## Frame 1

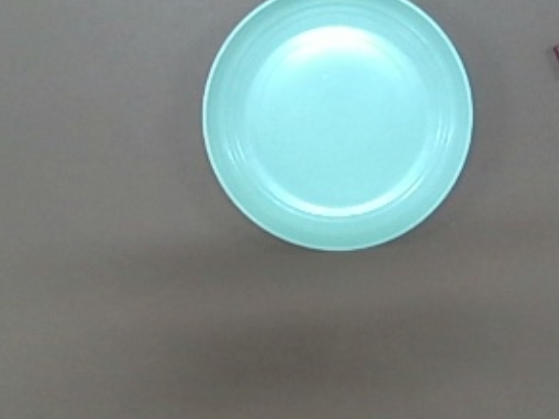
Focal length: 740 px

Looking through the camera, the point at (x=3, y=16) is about 561 mm away.
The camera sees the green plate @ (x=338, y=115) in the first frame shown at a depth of 556 mm.
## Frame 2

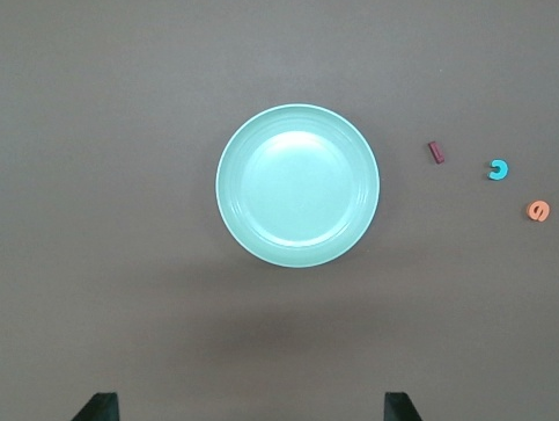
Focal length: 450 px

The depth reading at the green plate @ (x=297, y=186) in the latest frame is 561 mm.
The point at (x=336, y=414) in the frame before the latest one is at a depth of 603 mm.
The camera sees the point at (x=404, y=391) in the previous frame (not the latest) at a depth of 598 mm.
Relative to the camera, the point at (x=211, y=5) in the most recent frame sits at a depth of 546 mm.
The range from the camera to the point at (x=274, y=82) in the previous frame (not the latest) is 553 mm.
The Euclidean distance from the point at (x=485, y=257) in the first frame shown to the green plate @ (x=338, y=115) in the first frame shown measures 161 mm.
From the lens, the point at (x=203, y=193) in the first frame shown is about 578 mm away.
